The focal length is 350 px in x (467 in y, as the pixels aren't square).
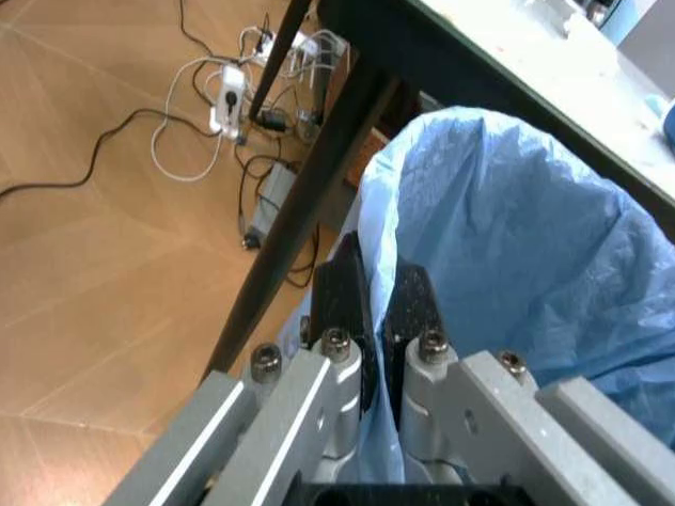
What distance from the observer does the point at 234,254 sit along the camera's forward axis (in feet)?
3.221

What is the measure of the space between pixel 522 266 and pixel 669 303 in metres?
0.065

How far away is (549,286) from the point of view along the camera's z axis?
20.1cm

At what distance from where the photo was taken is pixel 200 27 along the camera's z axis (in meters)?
1.369

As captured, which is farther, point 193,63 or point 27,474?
point 193,63

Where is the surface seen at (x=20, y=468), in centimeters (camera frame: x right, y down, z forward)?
(-54.8, 27.9, 58.9)

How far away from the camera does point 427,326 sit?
10.1 centimetres

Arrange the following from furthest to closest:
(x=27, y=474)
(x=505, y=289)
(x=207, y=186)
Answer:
(x=207, y=186), (x=27, y=474), (x=505, y=289)

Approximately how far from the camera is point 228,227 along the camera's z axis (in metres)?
1.014

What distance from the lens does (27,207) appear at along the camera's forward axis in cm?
77.9

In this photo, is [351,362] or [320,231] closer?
[351,362]

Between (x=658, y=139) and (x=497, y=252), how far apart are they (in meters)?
0.484

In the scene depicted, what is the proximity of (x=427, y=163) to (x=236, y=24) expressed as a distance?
1.589 m

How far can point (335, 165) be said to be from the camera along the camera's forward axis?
390mm

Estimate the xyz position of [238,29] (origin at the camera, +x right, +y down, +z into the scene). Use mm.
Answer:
(-427, -727, 1489)

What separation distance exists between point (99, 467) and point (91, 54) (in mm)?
923

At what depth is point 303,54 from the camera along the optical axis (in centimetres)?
161.8

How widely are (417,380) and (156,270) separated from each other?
2.950 feet

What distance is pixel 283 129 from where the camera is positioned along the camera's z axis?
1321 mm

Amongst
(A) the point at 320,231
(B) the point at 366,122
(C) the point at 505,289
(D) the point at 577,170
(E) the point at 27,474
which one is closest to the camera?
(D) the point at 577,170

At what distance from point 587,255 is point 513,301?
4.2 cm

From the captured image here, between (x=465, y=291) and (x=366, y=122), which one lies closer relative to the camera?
(x=465, y=291)

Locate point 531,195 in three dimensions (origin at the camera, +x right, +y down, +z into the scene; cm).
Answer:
(10.5, -2.3, 18.6)
